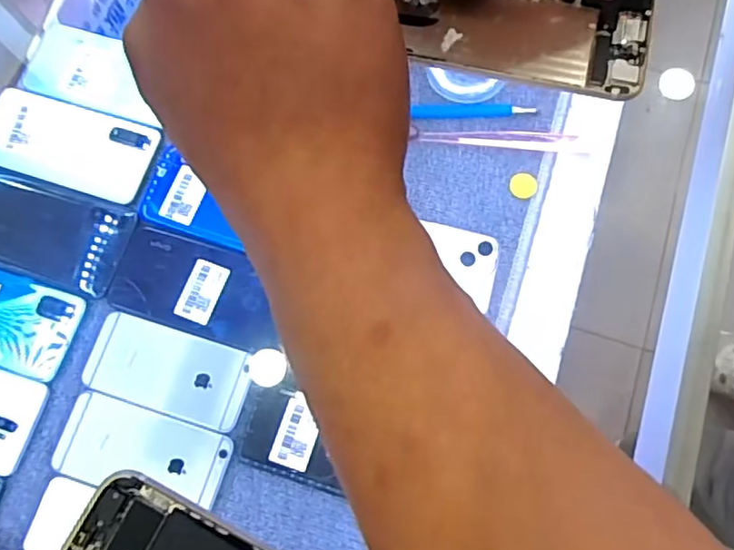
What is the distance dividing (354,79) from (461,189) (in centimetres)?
35.9

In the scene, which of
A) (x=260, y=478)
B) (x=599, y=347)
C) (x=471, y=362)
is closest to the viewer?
(x=471, y=362)

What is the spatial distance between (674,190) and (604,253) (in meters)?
0.188

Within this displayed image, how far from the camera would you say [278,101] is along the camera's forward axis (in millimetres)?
171

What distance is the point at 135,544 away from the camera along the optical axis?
209mm

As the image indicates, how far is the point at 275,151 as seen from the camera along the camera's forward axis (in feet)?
0.575

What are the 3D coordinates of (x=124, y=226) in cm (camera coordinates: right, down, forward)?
(-21.0, -4.3, 52.5)

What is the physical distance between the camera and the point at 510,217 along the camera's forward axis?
51.4cm

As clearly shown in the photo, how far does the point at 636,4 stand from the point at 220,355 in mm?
391

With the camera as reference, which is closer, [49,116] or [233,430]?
[233,430]

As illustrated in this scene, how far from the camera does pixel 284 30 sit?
0.168 m

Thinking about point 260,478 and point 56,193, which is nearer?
point 260,478

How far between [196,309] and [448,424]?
15.22 inches

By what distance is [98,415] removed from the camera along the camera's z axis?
493mm

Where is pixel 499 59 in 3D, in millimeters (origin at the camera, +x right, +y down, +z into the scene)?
(56, -92, 248)

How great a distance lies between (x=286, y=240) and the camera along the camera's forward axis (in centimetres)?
18.0

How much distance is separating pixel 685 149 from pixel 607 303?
0.350 m

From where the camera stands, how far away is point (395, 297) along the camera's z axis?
166 mm

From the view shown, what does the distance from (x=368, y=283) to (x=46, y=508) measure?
0.438 m

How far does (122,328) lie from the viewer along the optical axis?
1.665 ft

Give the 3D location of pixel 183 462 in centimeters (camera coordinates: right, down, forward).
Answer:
(-14.4, 14.7, 48.1)

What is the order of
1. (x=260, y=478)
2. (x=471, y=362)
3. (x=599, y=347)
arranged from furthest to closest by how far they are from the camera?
1. (x=599, y=347)
2. (x=260, y=478)
3. (x=471, y=362)

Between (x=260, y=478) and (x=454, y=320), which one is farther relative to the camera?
(x=260, y=478)
